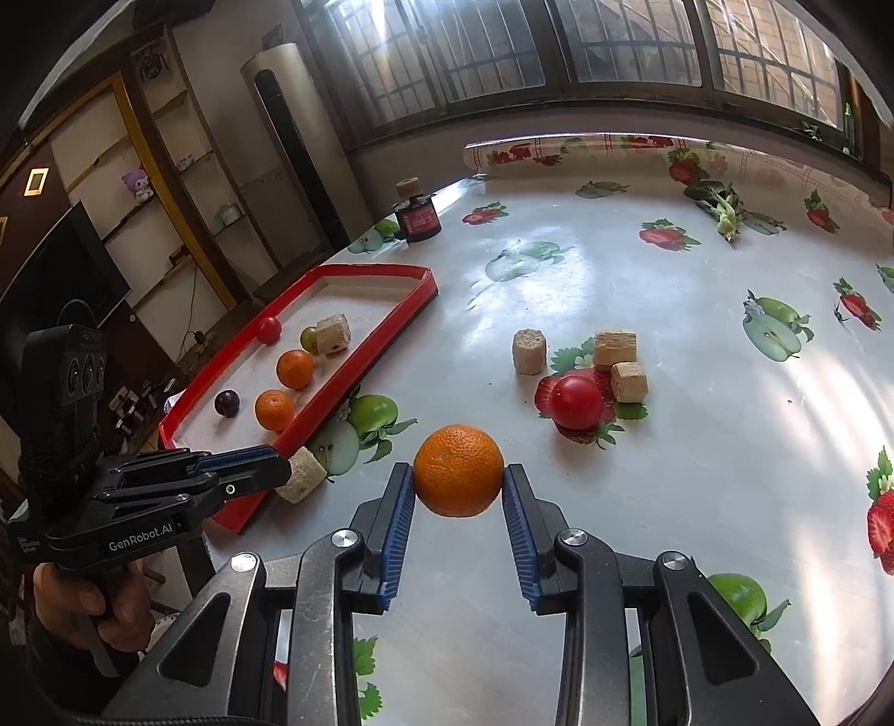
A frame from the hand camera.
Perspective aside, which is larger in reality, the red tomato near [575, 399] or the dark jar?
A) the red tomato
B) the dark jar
B) the dark jar
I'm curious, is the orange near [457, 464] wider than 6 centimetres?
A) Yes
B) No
B) No
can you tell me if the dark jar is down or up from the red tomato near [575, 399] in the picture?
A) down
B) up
B) up
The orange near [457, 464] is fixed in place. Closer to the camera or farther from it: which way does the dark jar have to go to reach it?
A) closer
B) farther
A) closer
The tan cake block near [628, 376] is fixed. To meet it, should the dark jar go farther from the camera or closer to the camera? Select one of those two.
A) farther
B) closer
B) closer
